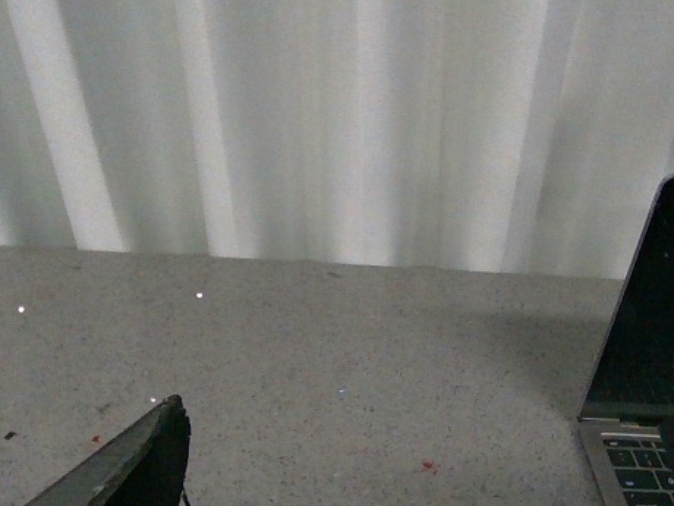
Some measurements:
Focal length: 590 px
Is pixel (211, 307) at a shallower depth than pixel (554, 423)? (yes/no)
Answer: no
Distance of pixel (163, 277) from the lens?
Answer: 63.0 cm
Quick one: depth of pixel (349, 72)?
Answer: 55.4 cm
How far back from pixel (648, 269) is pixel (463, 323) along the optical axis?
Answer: 20.6 cm
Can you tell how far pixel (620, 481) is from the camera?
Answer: 37.9 cm
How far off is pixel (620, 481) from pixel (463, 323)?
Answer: 21.1 cm
